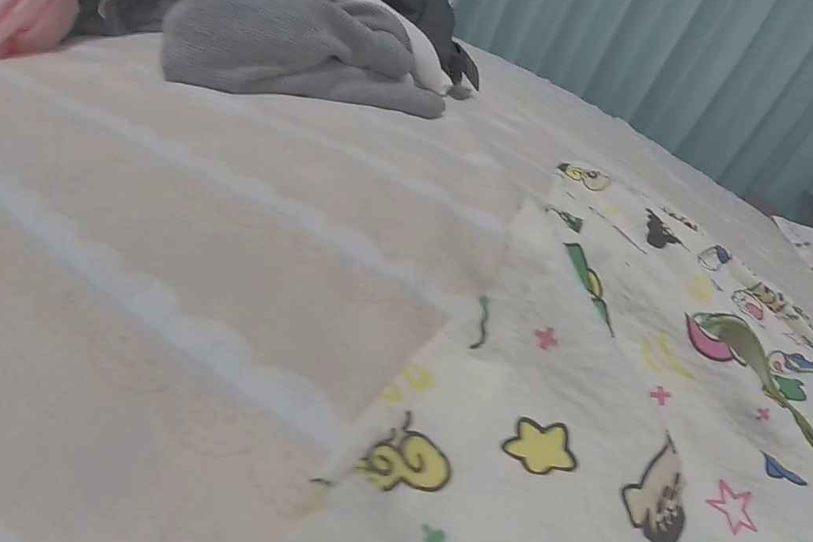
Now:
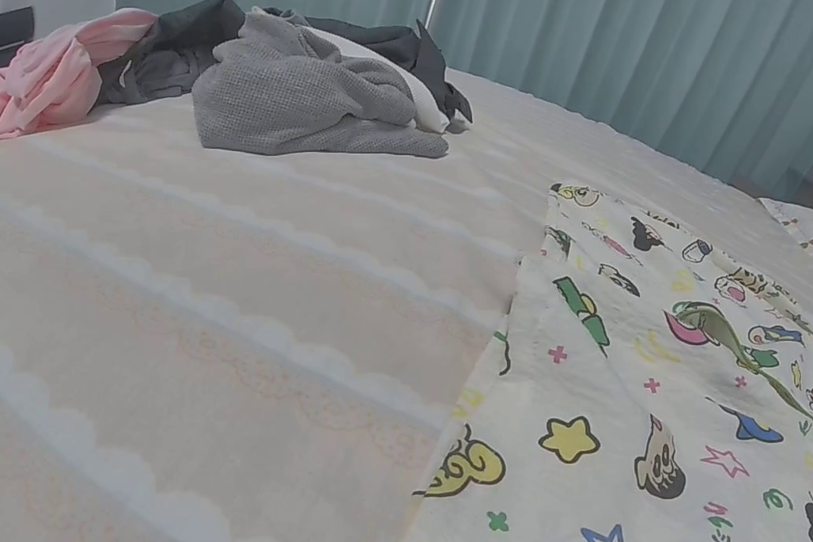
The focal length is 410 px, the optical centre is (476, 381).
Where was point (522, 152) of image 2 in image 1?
[530, 128]
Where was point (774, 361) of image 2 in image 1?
[801, 394]
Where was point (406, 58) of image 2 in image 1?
[411, 9]
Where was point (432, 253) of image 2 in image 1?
[399, 216]
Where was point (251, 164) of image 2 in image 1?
[210, 101]
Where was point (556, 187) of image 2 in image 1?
[563, 167]
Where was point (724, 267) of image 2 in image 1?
[742, 280]
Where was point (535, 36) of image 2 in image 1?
[560, 23]
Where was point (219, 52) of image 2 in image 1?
out of view
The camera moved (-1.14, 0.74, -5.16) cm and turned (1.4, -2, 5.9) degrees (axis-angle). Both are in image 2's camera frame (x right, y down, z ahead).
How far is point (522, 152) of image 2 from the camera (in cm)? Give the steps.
In image 1: (530, 128)
Lens distortion: too large to triangulate
Depth by eye ~ 47.7 cm
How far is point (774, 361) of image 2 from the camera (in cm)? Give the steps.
In image 1: (801, 394)
Lens distortion: too large to triangulate
Depth by eye ~ 25.2 cm
